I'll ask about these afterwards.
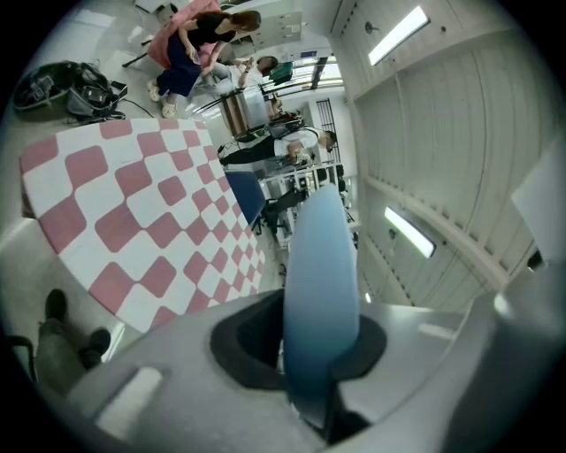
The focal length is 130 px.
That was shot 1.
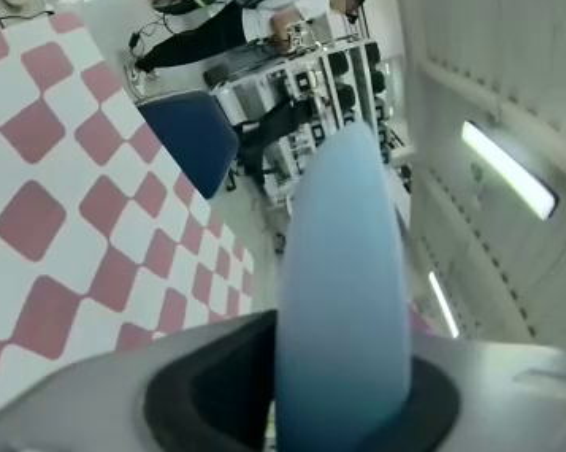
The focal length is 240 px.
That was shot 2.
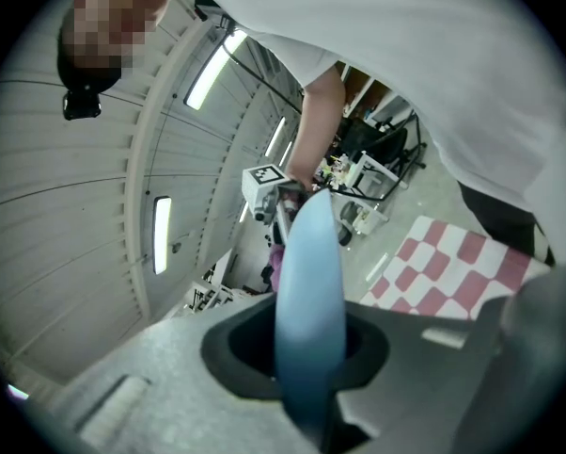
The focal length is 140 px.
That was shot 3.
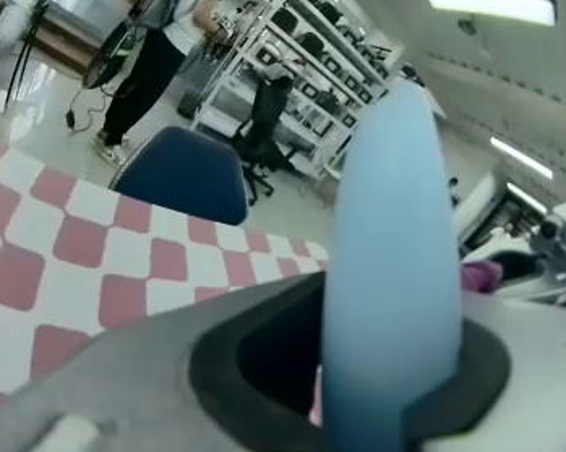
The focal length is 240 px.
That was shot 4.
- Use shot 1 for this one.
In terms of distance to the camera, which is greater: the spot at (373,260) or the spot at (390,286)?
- The spot at (373,260).
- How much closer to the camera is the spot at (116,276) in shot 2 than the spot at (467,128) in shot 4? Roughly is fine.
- 11 ft.
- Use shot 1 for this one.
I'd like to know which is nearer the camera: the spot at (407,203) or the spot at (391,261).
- The spot at (407,203).
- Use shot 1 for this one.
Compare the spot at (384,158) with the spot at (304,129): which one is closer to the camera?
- The spot at (304,129).
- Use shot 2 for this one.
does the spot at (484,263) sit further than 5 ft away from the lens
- Yes.
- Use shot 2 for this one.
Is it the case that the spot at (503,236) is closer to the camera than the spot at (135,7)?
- No.
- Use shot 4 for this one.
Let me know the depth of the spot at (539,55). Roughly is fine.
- Approximately 4 ft.
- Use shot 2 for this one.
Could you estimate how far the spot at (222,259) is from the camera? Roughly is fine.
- Approximately 2 ft.
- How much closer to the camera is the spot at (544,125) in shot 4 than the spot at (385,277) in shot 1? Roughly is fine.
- 4 ft.
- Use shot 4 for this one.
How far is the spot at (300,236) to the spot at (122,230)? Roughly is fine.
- Approximately 7 ft.
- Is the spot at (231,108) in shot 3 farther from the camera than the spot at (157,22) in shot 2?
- Yes.
